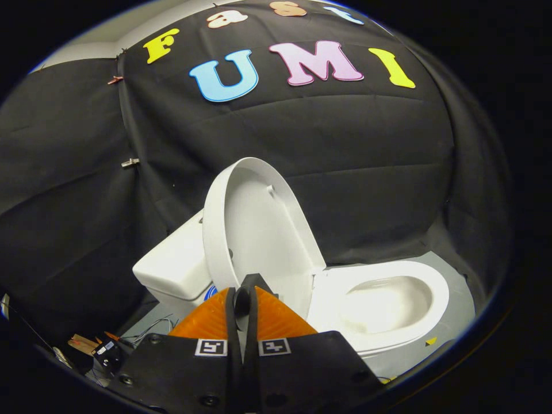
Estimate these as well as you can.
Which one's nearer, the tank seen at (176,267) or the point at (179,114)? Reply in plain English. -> Looks like the tank seen at (176,267).
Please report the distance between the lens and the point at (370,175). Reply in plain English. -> Looks like 30.0 in.
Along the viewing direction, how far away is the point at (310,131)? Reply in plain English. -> It's about 28.0 in away.
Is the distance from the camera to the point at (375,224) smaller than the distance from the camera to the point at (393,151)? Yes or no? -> no
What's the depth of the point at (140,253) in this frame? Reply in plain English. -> Close to 31.0 in.
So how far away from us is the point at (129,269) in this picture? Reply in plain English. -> 29.1 in or so.
